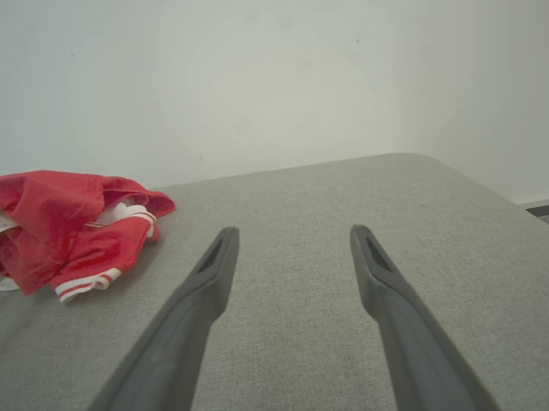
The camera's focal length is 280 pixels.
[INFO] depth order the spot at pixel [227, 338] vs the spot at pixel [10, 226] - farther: The spot at pixel [10, 226].
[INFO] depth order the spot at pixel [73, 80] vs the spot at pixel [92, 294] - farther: The spot at pixel [73, 80].
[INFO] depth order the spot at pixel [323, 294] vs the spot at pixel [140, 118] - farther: The spot at pixel [140, 118].
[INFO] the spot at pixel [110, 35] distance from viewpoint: 58.9 centimetres.
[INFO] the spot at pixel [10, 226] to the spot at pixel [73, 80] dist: 48.7 centimetres.
